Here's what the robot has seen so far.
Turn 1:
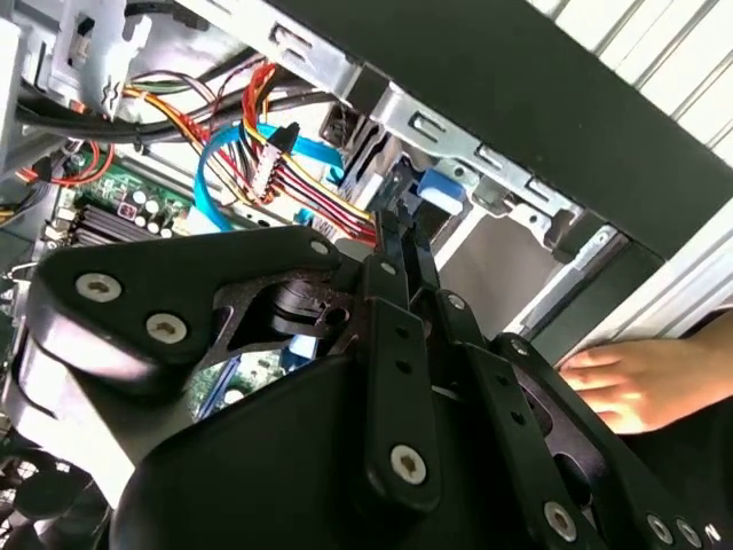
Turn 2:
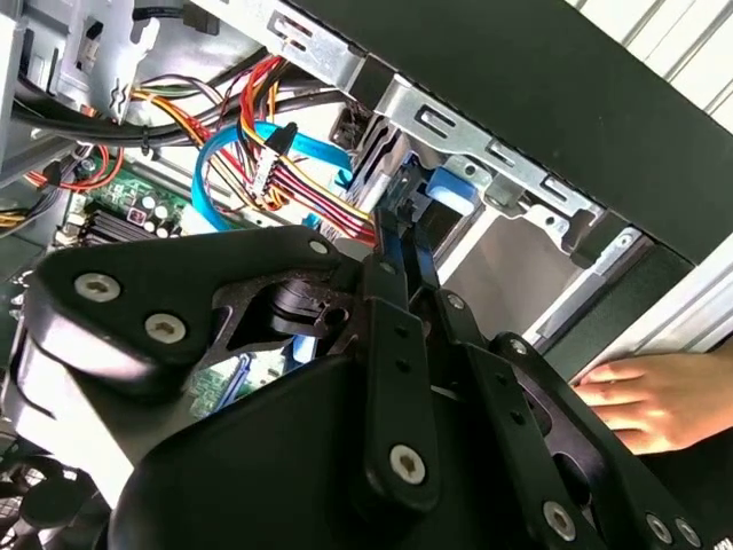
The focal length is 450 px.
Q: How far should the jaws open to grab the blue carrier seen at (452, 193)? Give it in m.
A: 0.010 meters.
